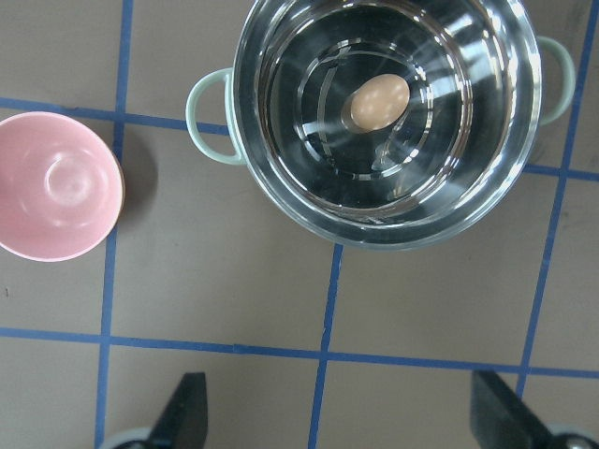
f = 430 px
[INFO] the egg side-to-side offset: right: 5 cm
